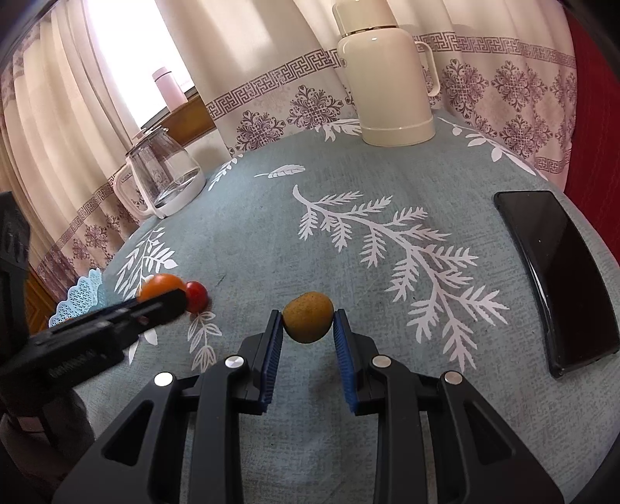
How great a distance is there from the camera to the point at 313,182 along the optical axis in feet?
0.966

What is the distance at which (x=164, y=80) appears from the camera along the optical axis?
0.464 meters

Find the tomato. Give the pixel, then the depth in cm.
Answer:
[196, 297], 20.0 cm

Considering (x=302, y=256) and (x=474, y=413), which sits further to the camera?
(x=302, y=256)

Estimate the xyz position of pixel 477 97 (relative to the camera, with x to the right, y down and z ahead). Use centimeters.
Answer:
(45.1, -42.0, 40.6)

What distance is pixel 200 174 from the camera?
501 millimetres

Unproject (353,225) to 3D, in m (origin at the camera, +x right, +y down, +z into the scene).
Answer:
(0.041, -0.027, 0.212)

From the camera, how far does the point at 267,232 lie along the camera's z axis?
25.5 cm

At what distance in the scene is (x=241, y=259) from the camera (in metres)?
0.240

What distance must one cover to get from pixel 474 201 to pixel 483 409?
0.191 meters

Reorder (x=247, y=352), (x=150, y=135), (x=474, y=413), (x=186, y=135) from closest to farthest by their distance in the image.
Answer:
(x=474, y=413)
(x=247, y=352)
(x=150, y=135)
(x=186, y=135)

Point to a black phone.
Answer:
(558, 279)

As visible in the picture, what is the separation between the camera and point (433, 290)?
13.8 centimetres

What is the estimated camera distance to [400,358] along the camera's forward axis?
11.8 centimetres

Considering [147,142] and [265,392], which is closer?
[265,392]

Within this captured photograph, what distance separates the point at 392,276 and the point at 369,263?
2.2 centimetres

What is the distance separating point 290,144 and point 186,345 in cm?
42.2

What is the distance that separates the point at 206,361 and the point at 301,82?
0.578 m

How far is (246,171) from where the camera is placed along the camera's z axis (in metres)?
0.432
